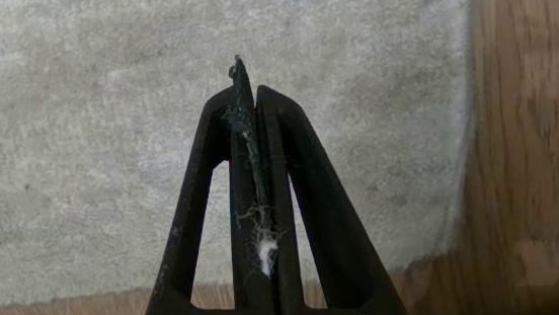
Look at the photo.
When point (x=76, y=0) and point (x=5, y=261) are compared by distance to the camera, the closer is point (x=76, y=0).
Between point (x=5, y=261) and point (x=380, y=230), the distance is 0.30m.
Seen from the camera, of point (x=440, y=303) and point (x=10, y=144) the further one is point (x=440, y=303).
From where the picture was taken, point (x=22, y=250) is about 0.52m away.
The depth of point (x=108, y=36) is 0.45m.
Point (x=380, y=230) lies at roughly 0.52m from the camera.
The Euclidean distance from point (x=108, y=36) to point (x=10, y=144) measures 0.12m.
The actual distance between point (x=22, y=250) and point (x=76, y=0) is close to 0.21m.
